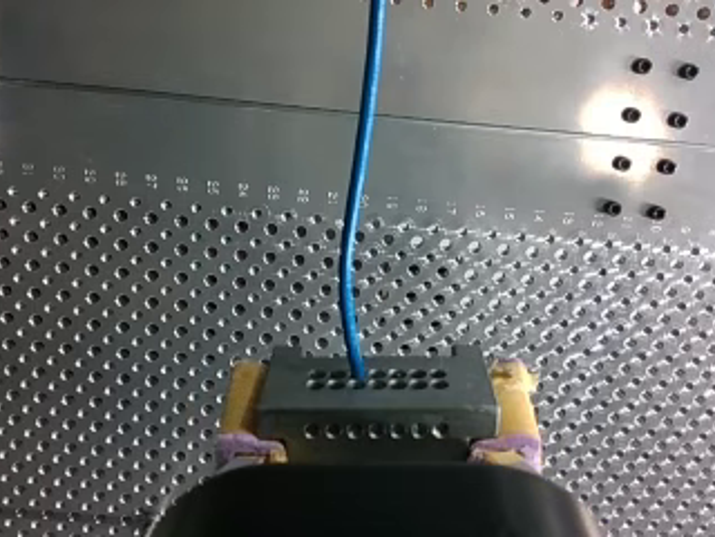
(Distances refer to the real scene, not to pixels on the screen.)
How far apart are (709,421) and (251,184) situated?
38.2 centimetres

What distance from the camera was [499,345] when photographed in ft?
1.596

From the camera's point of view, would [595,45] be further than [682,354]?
No

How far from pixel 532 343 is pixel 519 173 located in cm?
12.4

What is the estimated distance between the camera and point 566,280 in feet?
1.550

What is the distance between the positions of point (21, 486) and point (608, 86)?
51.3 centimetres

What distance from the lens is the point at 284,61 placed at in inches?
17.01

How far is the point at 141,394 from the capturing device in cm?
49.7

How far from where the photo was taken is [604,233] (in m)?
0.463

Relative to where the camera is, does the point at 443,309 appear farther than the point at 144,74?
Yes

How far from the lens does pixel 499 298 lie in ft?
1.561

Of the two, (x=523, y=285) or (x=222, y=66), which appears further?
(x=523, y=285)

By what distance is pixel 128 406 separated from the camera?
0.498 m

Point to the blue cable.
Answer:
(356, 224)

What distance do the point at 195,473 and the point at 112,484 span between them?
0.065 m

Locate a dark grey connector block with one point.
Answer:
[376,406]

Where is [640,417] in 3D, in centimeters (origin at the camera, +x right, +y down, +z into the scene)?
(21.4, 11.3, 50.4)

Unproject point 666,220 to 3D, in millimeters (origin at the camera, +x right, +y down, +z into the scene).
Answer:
(212, -33, 460)

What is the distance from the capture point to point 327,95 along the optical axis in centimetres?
43.7
